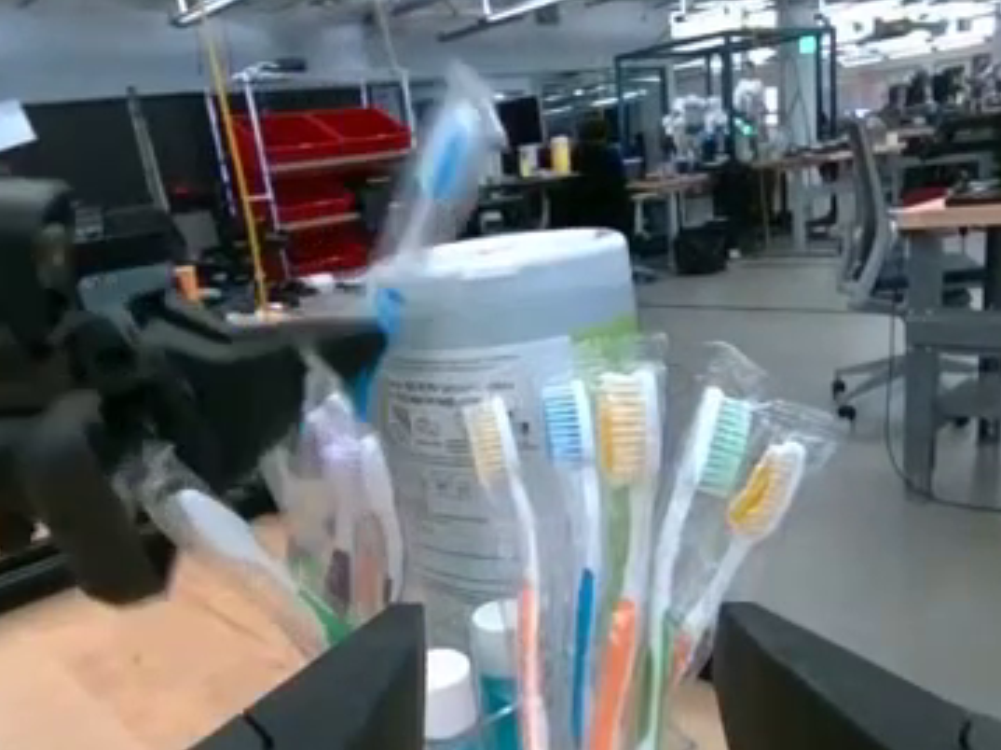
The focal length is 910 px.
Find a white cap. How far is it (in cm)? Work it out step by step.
Pixel: (451, 715)
Opposite edges: (451, 650), (451, 737)
Size in the image = 737 − 650 = 87 px
Physical size ≈ 2.7 cm
Depth = focal length × physical size / size in the image = 910 × 2.7 / 87 = 28.2 cm
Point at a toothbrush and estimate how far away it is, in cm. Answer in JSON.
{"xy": [761, 505], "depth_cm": 25.4}
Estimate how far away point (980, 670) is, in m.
1.818
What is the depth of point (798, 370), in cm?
379.3
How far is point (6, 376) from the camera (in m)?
0.281
